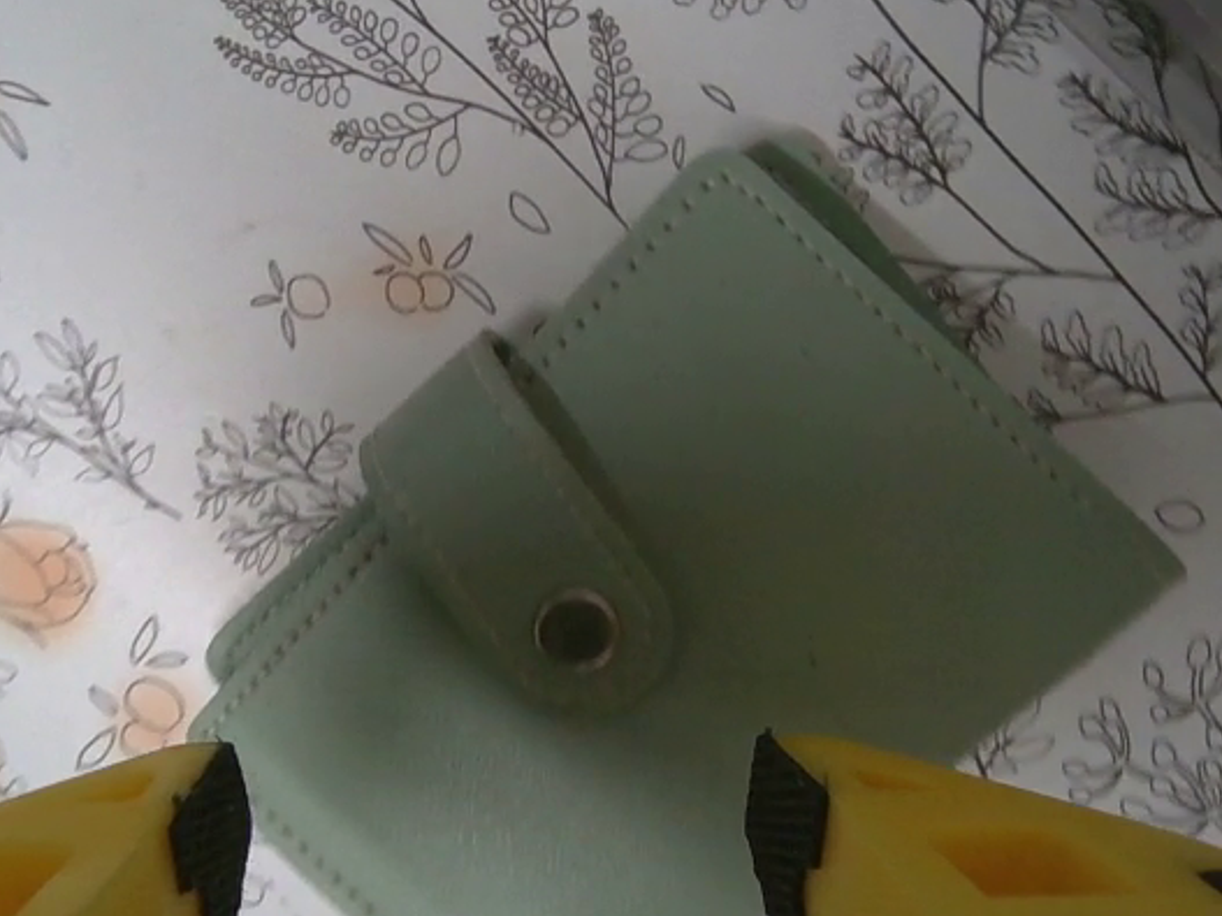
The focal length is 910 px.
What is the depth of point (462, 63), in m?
0.112
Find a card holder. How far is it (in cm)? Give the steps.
Position in the image: (805, 506)
Endpoints: (311, 878), (961, 353)
Span in pixels = √((961 − 311)² + (878 − 353)²) = 836 px
True span ≈ 10.5 cm
Depth = focal length × true span / span in pixels = 910 × 10.5 / 836 = 11.4 cm
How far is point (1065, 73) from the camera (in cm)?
10.9
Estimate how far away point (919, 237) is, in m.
0.114
